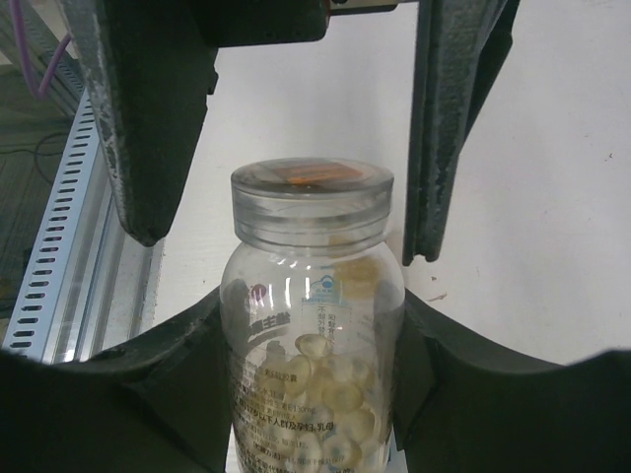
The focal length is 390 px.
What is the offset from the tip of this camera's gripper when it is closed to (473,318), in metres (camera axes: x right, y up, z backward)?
(0.123, -0.044, -0.146)

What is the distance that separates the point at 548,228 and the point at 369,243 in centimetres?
30.1

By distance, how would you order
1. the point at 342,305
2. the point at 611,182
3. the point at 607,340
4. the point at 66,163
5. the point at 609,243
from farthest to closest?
the point at 66,163
the point at 611,182
the point at 609,243
the point at 607,340
the point at 342,305

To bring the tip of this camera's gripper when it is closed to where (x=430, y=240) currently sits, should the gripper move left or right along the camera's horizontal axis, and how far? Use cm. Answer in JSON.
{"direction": "right", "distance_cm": 2.5}

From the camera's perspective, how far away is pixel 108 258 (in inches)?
13.56

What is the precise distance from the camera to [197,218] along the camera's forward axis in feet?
1.153

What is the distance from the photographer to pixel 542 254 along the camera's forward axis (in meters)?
0.313

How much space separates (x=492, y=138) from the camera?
36.6cm

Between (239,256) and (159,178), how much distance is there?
0.030 meters

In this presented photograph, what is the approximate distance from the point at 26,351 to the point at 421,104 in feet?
1.224

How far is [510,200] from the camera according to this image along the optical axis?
336mm

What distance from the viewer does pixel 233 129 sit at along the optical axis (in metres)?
0.393

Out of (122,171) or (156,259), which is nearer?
(122,171)

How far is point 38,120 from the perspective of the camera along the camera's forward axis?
945mm

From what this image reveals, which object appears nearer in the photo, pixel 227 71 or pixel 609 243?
pixel 609 243

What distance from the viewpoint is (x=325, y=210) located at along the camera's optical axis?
79 mm

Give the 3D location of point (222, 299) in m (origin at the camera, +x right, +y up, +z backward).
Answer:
(-0.025, -0.016, -0.103)

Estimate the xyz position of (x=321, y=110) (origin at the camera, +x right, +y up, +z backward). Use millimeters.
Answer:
(5, 132, -395)

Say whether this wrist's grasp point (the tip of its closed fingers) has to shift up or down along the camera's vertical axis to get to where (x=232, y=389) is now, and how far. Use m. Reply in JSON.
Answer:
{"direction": "down", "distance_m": 0.024}

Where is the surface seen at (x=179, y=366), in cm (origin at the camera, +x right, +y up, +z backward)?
(-2.7, -2.5, -7.4)

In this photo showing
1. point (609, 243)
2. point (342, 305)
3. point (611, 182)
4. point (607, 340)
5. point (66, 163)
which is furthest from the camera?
point (66, 163)

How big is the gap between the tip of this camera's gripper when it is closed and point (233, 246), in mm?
201

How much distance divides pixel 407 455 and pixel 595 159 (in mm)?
361

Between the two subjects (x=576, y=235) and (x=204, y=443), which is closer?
(x=204, y=443)

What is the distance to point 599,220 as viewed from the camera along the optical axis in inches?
12.68

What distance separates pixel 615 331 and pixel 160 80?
341 mm

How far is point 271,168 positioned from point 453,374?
6.1 cm
